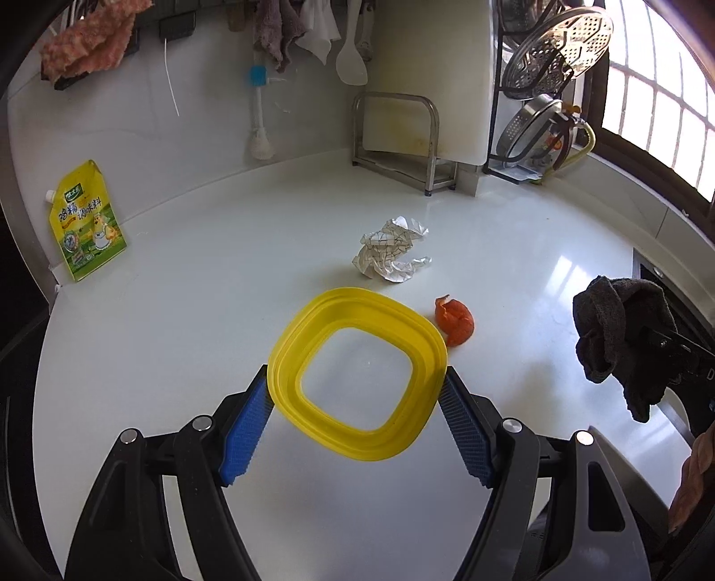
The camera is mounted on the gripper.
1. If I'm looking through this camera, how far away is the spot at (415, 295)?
The z-distance from the camera to the spot at (415, 295) is 0.257 m.
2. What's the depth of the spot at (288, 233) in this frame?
In camera coordinates, the spot at (288, 233) has a depth of 0.339 m.
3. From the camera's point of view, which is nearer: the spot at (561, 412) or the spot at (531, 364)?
Weighing the spot at (561, 412) against the spot at (531, 364) for camera distance, the nearer is the spot at (561, 412).
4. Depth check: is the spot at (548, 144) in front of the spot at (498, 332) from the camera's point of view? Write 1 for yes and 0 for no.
0
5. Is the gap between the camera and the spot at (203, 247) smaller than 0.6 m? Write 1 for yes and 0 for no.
1
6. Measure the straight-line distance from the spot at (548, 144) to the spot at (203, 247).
Between the spot at (548, 144) and the spot at (203, 247), the distance is 0.619 m.
